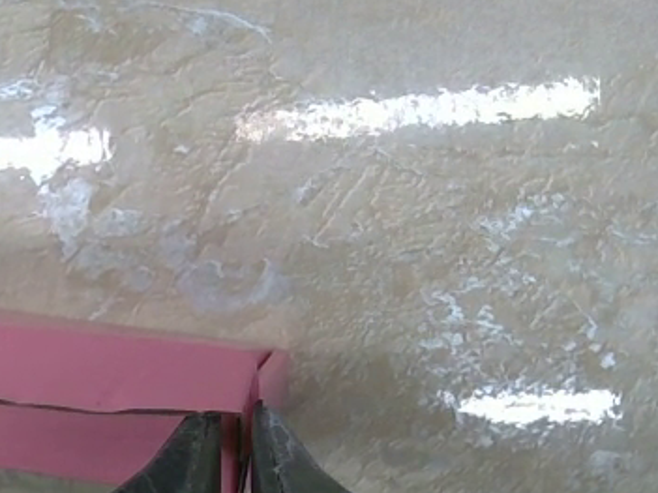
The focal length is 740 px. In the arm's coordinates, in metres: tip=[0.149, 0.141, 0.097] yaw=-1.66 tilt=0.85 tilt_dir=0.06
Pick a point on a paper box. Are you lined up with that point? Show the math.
Paper box: pixel (49, 396)
Going straight down, the gripper lands at: (237, 417)
Offset right in the image ≈ -0.040 m
Offset up in the image ≈ 0.003 m
Image right, in the arm's axes = (cos(yaw), sin(yaw)) = (cos(-1.66), sin(-1.66)) = (-0.089, -0.996)
Image up, in the arm's axes = (-sin(yaw), cos(yaw)) = (0.996, -0.089)
Move = offset right · image right + offset up · image up = -0.040 · (-0.089, -0.996) + 0.003 · (0.996, -0.089) = (0.007, 0.040) m
Target = tip + move = (0.149, 0.141) + (0.007, 0.040) = (0.156, 0.181) m
Distance to move = √(0.007² + 0.040²) = 0.041 m
Lined up (within 0.02 m)? 0.041 ≥ 0.02, so no
